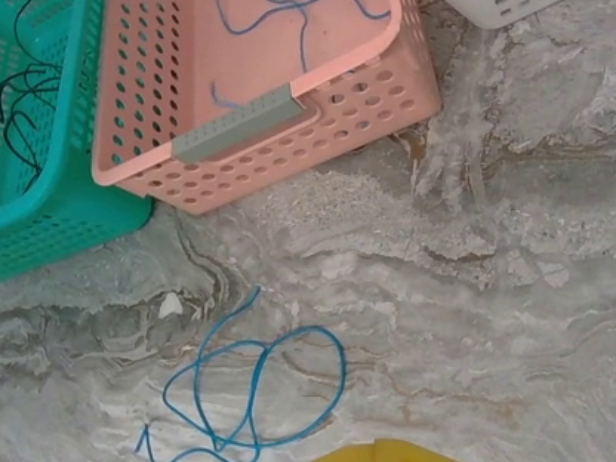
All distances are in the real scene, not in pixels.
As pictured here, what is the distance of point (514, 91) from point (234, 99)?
21.4cm

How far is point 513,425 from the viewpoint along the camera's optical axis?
10.13 inches

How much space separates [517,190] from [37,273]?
1.314ft

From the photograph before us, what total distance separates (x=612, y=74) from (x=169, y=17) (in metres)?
0.34

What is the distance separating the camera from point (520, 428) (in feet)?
0.84

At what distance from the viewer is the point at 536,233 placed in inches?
11.20

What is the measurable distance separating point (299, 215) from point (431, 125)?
100mm

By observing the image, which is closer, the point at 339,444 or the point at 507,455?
the point at 507,455

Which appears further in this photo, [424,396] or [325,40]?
[325,40]

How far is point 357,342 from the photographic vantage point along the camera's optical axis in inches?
12.52

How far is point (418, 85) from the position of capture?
1.034 ft

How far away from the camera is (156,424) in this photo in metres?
0.38

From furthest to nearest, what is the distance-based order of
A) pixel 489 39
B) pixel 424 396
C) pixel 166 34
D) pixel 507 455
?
pixel 166 34
pixel 489 39
pixel 424 396
pixel 507 455

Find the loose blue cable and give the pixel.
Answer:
(262, 393)

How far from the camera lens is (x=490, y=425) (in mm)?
263

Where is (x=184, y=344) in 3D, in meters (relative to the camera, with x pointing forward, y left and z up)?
(0.389, 0.081, -0.075)

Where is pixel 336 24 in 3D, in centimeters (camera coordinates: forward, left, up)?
(41.5, -2.1, 14.6)

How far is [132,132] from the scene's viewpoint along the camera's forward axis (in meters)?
0.40
